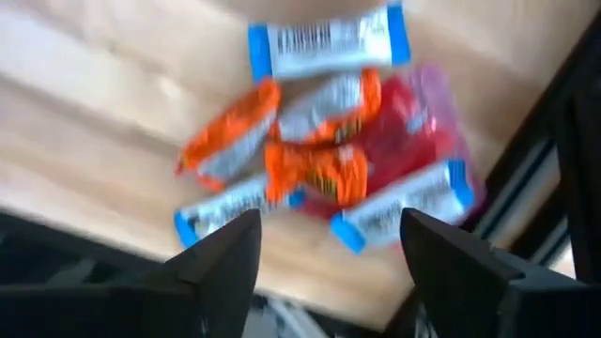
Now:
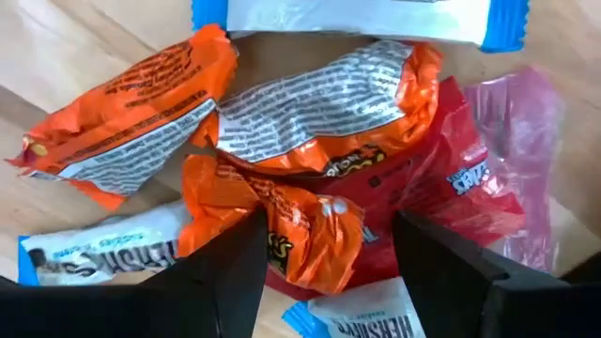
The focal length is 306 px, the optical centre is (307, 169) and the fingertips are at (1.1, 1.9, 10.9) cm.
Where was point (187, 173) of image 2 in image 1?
[267, 154]
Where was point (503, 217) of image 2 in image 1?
[441, 142]
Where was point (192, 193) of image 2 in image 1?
[269, 165]
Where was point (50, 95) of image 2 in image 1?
[179, 131]
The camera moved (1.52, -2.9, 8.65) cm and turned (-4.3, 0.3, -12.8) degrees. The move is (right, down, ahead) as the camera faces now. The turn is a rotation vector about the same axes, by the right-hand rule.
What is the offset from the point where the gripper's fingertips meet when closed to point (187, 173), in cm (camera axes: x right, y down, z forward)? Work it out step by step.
Match in image 1: (267, 154)
Lens distortion: small
With the camera's turn undone = (267, 154) rotated by (4.3, -0.3, 12.8) degrees = (272, 122)
Disparity in x = 272 − 187 = 85 px
Pixels from centre = 272 − 307 = -35 px
Depth = (focal length × move right − pixels from centre × move ahead) / disparity = (306 × 1.52 − (-35) × 8.65) / 85 = (465.12 − (-302.75)) / 85 = 767.87 / 85 = 9.0 cm
Right of the camera = (x − centre x) × depth / focal length = (187 − 307) × 9.0 / 306 = -3.5 cm
Down from the camera = (y − centre y) × depth / focal length = (173 − 169) × 9.0 / 306 = 0.1 cm
Offset = (right, down, depth) − fingertips = (-3.5, 0.1, 9.0) − (1.1, 1.9, 10.9) = (-4.6, -1.8, -1.9) cm
Between the fingers? no
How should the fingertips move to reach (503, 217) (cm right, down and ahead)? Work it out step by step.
Match in image 1: (441, 142)
Lens distortion: small
With the camera's turn undone = (441, 142) rotated by (4.3, -0.3, 12.8) degrees = (445, 149)
Disparity in y = 149 − 217 = -68 px
Pixels from centre = 149 − 169 = -20 px
Depth = (focal length × move down − pixels from centre × move ahead) / disparity = (306 × (-2.9) − (-20) × 8.65) / (-68) = (-887.4 − (-173)) / (-68) = -714.4 / (-68) = 10.5 cm
Right of the camera = (x − centre x) × depth / focal length = (503 − 307) × 10.5 / 306 = 6.7 cm
Down from the camera = (y − centre y) × depth / focal length = (217 − 169) × 10.5 / 306 = 1.6 cm
Offset = (right, down, depth) − fingertips = (6.7, 1.6, 10.5) − (1.1, 1.9, 10.9) = (5.6, -0.3, -0.4) cm
Between the fingers? no
